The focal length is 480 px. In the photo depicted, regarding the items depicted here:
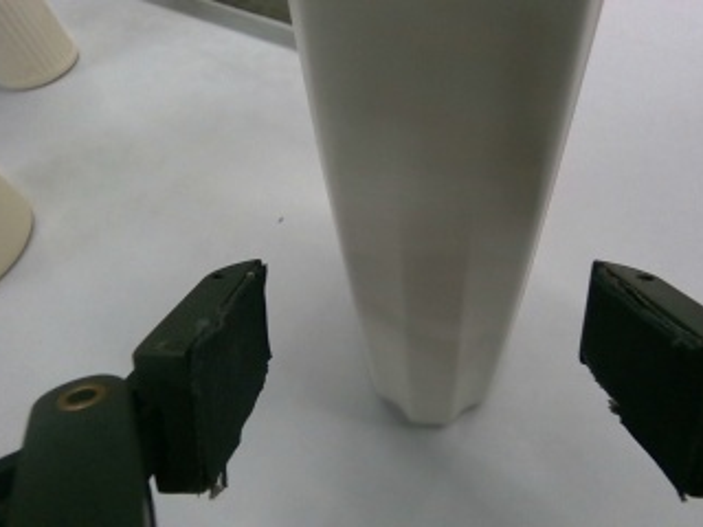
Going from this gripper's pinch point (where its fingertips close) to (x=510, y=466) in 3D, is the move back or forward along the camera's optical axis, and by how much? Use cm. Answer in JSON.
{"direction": "forward", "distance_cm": 4.6}

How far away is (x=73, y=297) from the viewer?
0.224m

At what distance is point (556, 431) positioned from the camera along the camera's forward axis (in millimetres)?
162

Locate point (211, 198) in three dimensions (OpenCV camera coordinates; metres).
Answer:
(-0.070, -0.033, 0.248)

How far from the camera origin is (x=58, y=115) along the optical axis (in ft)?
1.010

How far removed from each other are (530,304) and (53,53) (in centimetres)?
33.4

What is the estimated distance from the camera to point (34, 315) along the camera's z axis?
0.222 m

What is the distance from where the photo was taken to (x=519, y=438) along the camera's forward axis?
163mm

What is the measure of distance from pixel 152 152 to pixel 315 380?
0.558 ft

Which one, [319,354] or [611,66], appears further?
[611,66]

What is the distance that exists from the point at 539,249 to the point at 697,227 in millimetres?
70

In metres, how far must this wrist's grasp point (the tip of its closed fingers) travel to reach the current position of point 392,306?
0.011

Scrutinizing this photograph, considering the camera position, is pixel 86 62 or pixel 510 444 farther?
pixel 86 62

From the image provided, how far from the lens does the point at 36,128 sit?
0.994 ft

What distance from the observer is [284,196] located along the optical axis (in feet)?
0.793

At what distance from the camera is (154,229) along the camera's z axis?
0.241 m

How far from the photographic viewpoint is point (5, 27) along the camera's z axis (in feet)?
0.980

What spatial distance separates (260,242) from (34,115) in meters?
0.196

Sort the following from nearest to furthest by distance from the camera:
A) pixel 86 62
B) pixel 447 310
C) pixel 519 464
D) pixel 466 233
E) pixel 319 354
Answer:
pixel 466 233, pixel 447 310, pixel 519 464, pixel 319 354, pixel 86 62

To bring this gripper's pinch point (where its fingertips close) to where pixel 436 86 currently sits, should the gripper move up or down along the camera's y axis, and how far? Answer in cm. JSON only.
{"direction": "up", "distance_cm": 3.3}

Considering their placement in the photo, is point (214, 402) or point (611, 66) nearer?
point (214, 402)

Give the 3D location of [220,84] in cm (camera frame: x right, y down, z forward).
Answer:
(-8.1, -11.2, 30.3)

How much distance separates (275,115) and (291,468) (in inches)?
7.62

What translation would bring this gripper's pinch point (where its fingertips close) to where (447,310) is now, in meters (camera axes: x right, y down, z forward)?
(0.007, 0.005, 0.004)

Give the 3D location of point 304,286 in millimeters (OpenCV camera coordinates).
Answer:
(-20, 10, 210)

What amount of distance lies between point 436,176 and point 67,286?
8.12 inches

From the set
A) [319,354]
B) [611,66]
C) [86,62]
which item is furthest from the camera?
[86,62]
